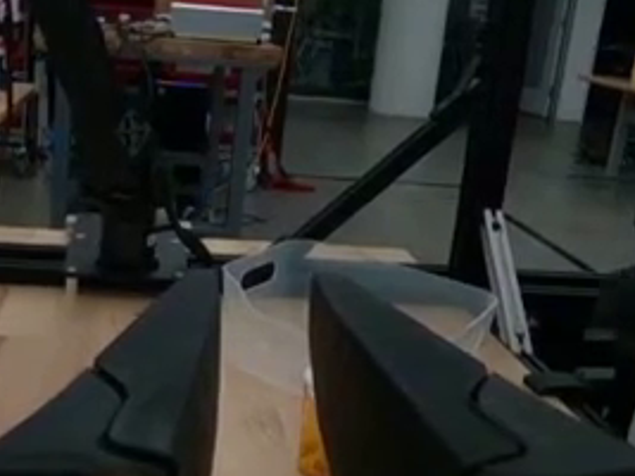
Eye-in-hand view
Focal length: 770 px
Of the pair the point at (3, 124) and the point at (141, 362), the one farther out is the point at (3, 124).
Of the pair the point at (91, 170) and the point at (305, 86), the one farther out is the point at (305, 86).
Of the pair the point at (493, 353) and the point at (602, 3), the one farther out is the point at (602, 3).
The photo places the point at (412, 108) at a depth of 16.9 feet.
